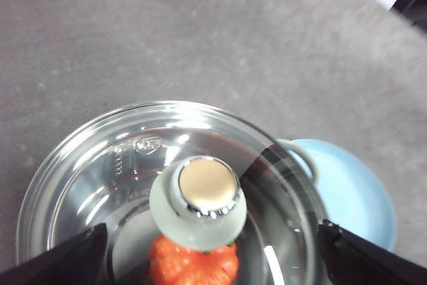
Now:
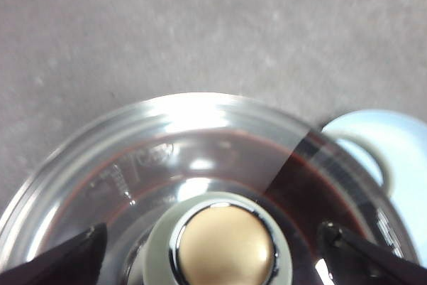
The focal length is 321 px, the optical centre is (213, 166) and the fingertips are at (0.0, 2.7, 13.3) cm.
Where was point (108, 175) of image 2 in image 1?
[113, 155]
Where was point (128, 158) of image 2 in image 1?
[128, 144]
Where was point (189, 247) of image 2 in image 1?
[185, 179]
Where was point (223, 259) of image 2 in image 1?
[205, 187]
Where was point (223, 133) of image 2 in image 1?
[202, 134]
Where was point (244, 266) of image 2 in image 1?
[218, 192]
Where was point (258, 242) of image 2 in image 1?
[227, 181]
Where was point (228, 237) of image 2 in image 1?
[209, 176]
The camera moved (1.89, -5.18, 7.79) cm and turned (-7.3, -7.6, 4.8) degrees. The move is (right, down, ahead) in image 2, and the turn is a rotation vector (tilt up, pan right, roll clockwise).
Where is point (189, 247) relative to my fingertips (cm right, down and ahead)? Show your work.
In image 1: (185, 179)
Lens distortion: small
Without the rotation = (185, 179) rotated by (7.3, 7.6, -4.8) degrees = (227, 139)
Shift in y = 139 - 247 = -108 px
Pixels from centre = 139 - 166 = -27 px
Depth = (focal length * move down - pixels from centre * move ahead) / shift = (321 * (-5.18) - (-27) * 7.79) / (-108) = (-1662.78 - (-210.33)) / (-108) = -1452.45 / (-108) = 13.4 cm
Right of the camera = (x - centre x) * depth / focal length = (189 - 213) * 13.4 / 321 = -1.0 cm
Down from the camera = (y - centre y) * depth / focal length = (247 - 166) * 13.4 / 321 = 3.4 cm
Offset = (right, down, depth) - fingertips = (-1.0, 3.4, 13.4) - (0.0, 2.7, 13.3) = (-1.0, 0.7, 0.1) cm
Between the fingers? yes
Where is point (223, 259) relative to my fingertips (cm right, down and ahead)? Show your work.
In image 1: (205, 187)
Lens distortion: small
Without the rotation = (205, 187) rotated by (7.3, 7.6, -4.8) degrees = (248, 145)
Shift in y = 145 - 259 = -114 px
Pixels from centre = 145 - 166 = -21 px
Depth = (focal length * move down - pixels from centre * move ahead) / shift = (321 * (-5.18) - (-21) * 7.79) / (-114) = (-1662.78 - (-163.59)) / (-114) = -1499.19 / (-114) = 13.2 cm
Right of the camera = (x - centre x) * depth / focal length = (223 - 213) * 13.2 / 321 = 0.4 cm
Down from the camera = (y - centre y) * depth / focal length = (259 - 166) * 13.2 / 321 = 3.8 cm
Offset = (right, down, depth) - fingertips = (0.4, 3.8, 13.2) - (0.0, 2.7, 13.3) = (0.4, 1.1, -0.1) cm
Between the fingers? maybe
